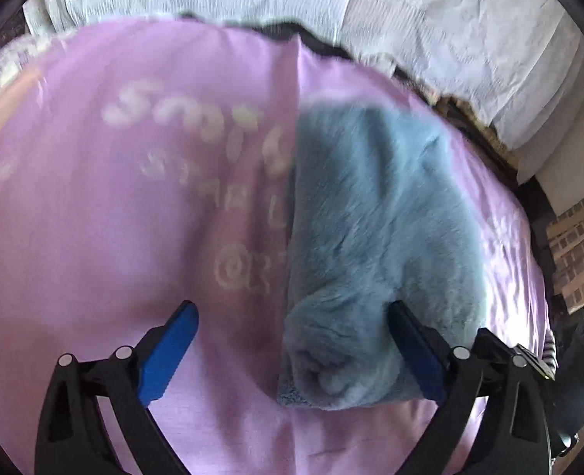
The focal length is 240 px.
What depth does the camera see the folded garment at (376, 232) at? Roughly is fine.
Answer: 5 in
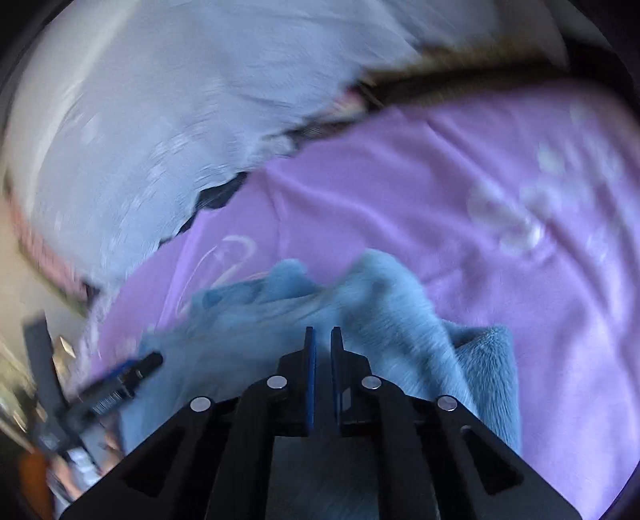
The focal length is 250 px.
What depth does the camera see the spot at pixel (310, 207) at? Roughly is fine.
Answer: 11 in
